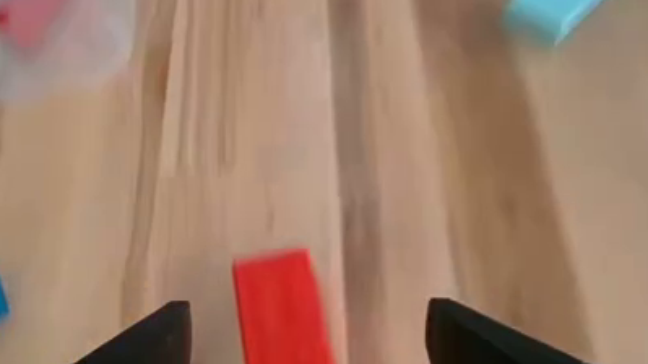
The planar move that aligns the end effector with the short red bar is 0 cm left and 4 cm down.
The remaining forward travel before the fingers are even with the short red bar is 6 cm.
